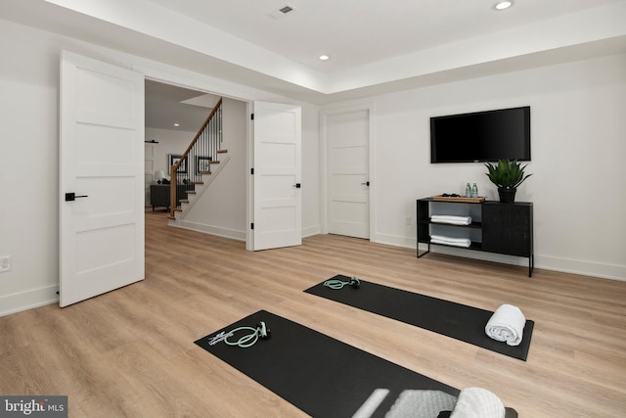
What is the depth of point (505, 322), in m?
2.09
